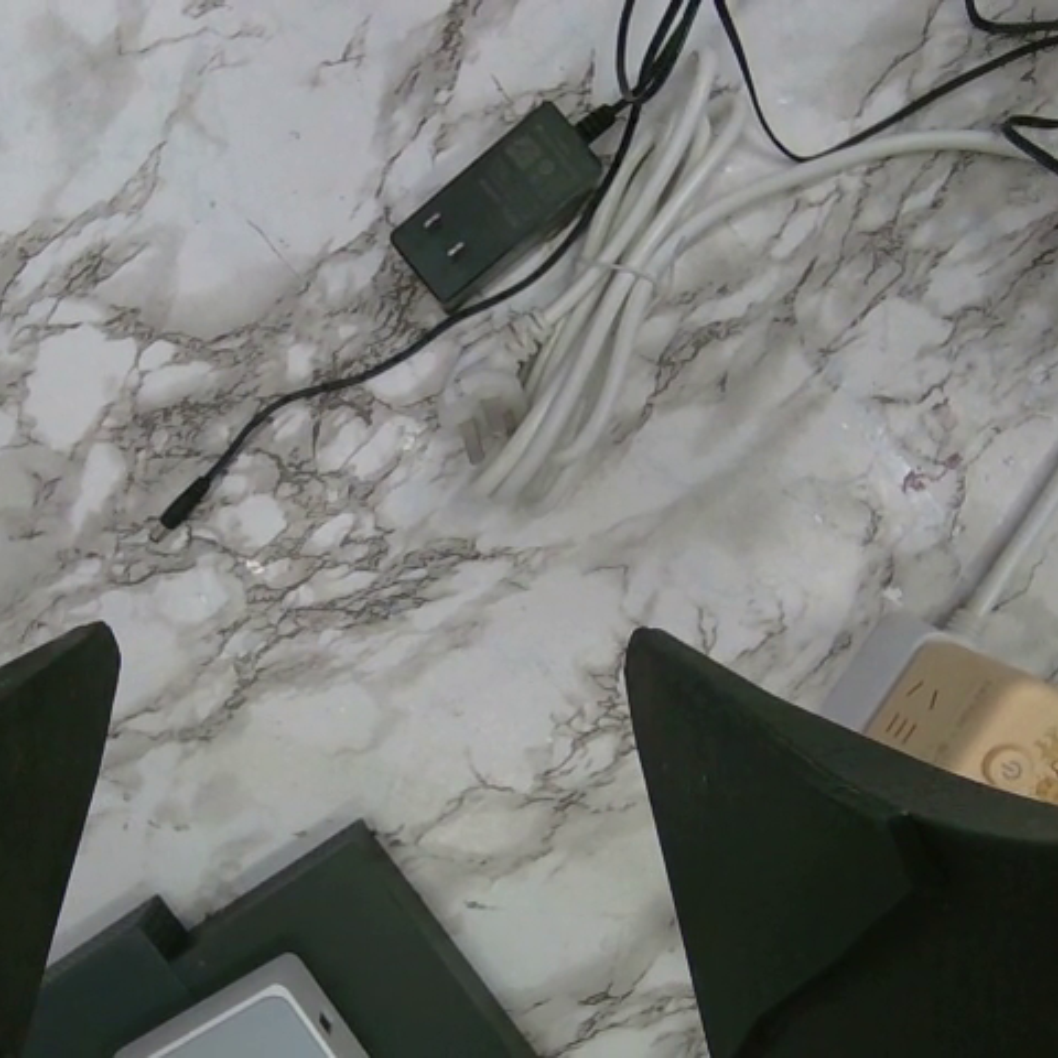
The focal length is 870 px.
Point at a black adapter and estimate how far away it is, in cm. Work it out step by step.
Pixel: (536, 177)
Endpoints: (421, 277), (583, 137)
Size in the image = sqrt((583 - 421)**2 + (277 - 137)**2) = 214 px
Actual size ~ 7.4 cm
Distance = focal length * actual size / size in the image = 870 * 7.4 / 214 = 30.1 cm
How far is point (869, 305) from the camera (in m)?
0.338
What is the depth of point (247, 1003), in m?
0.343
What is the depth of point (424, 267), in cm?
30.7
